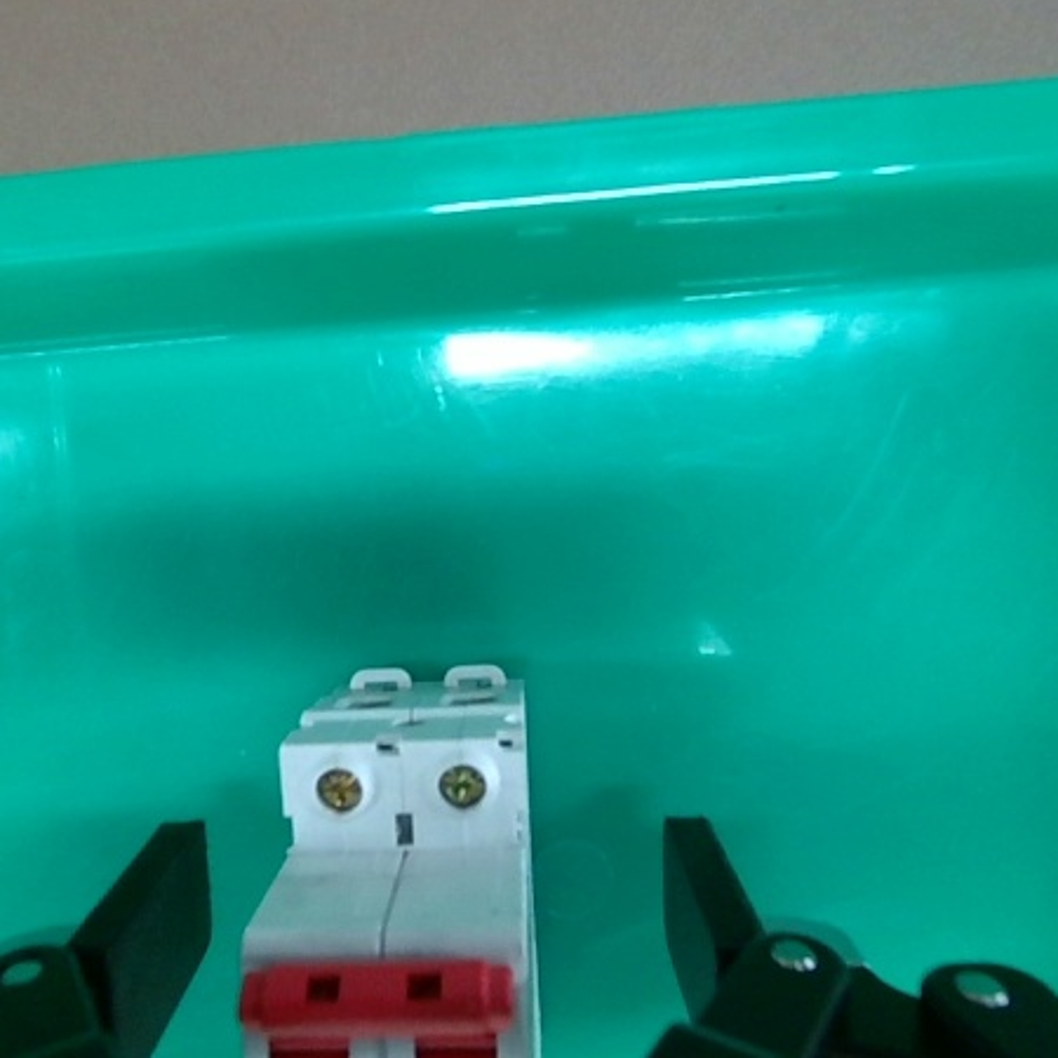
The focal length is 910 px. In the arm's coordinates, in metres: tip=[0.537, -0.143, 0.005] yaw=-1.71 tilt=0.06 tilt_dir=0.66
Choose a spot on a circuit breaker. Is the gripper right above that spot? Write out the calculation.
Circuit breaker: at (400, 878)
Going straight down, the gripper lands at: (434, 847)
Error right in the picture ≈ -0.001 m
Error up in the picture ≈ 0.012 m, after correcting for the viewing angle (in raw pixels, the point is below the landing spot)
Picture right, in the arm's axes = (cos(yaw), sin(yaw)) = (cos(-1.71), sin(-1.71)) = (-0.139, -0.990)
Picture up, in the arm's axes = (-sin(yaw), cos(yaw)) = (0.990, -0.139)
Move = error right * picture right + error up * picture up = -0.001 * (-0.139, -0.990) + 0.012 * (0.990, -0.139) = (0.012, -0.001) m
Target = tip + move = (0.537, -0.143) + (0.012, -0.001) = (0.549, -0.144) m
Distance to move = sqrt(0.012^2 + (-0.001)^2) = 0.012 m
Lined up (within 0.02 m)? 0.012 < 0.02, so yes
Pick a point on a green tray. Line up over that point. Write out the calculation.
Green tray: at (795, 539)
Going straight down, the gripper lands at: (434, 847)
Error right in the picture ≈ 0.067 m
Error up in the picture ≈ 0.055 m
Picture right, in the arm's axes = (cos(yaw), sin(yaw)) = (cos(-1.71), sin(-1.71)) = (-0.139, -0.990)
Picture up, in the arm's axes = (-sin(yaw), cos(yaw)) = (0.990, -0.139)
Move = error right * picture right + error up * picture up = 0.067 * (-0.139, -0.990) + 0.055 * (0.990, -0.139) = (0.045, -0.074) m
Target = tip + move = (0.537, -0.143) + (0.045, -0.074) = (0.582, -0.217) m
Distance to move = sqrt(0.045^2 + (-0.074)^2) = 0.087 m
Already lined up (within 0.02 m)? 0.087 >= 0.02, so no
